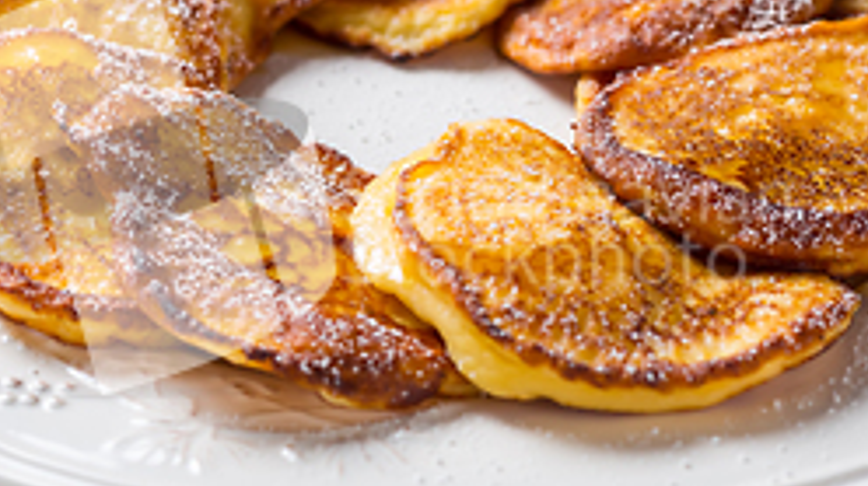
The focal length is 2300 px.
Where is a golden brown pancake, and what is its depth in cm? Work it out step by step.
Position in the image: (575, 281)
Opposite edges: (362, 204), (799, 361)
Span in the image = sqrt((799 - 362)^2 + (361 - 204)^2) = 464 px
True span ≈ 7.5 cm
Depth = focal length * true span / span in the image = 2300 * 7.5 / 464 = 37.2 cm
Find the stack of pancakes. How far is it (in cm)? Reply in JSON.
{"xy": [481, 225], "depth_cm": 37.6}
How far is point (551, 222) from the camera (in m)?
0.381
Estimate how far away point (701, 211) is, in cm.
38.4
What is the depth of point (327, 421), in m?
0.361
